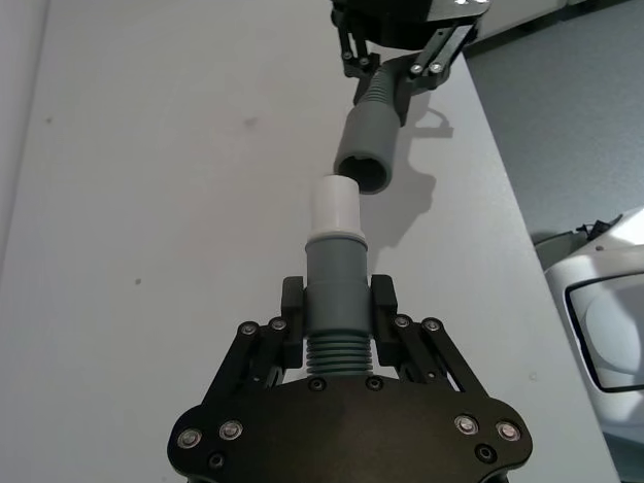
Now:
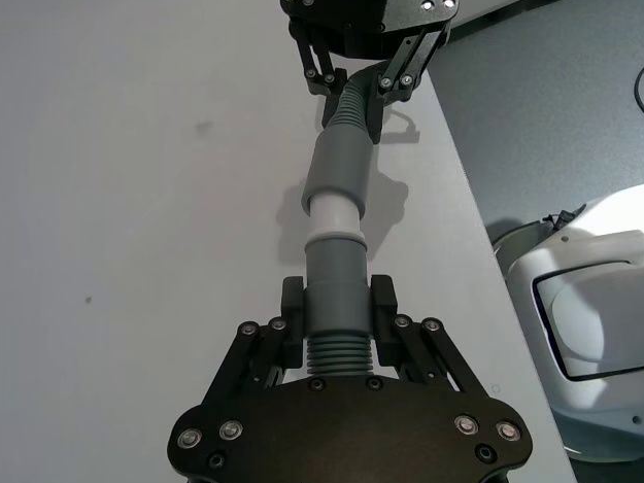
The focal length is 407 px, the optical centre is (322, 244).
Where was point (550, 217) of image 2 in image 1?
[584, 227]
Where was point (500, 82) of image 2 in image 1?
[534, 92]
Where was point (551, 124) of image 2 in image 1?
[587, 134]
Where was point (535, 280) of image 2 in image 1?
[568, 288]
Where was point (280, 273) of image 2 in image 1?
hidden
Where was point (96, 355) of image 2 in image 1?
[145, 331]
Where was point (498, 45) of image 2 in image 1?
[532, 56]
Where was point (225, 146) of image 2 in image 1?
[271, 140]
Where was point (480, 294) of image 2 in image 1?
[518, 283]
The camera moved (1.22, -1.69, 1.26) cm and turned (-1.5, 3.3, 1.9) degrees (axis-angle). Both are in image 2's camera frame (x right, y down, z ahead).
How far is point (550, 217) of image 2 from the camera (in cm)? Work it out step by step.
In image 1: (584, 227)
Lens distortion: small
Corrected for the turn = (584, 227) rotated by (1.5, -3.3, -1.9) degrees = (552, 209)
Shift in y = 209 - 217 = -8 px, too small to triangulate
Depth by eye: about 78.2 cm
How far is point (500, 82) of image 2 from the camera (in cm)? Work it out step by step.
In image 1: (534, 92)
Lens distortion: small
Corrected for the turn = (534, 92) rotated by (1.5, -3.3, -1.9) degrees = (502, 78)
Shift in y = 78 - 82 = -4 px, too small to triangulate
Depth by eye: about 100.5 cm
